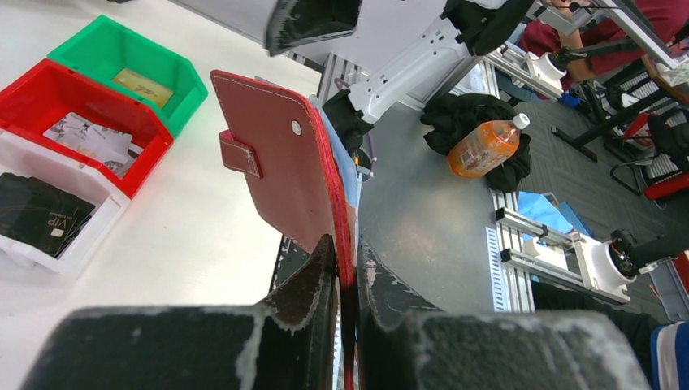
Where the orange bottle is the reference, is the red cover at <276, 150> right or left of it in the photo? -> left
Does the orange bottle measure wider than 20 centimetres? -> no
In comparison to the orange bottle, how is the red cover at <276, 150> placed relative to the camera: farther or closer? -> closer
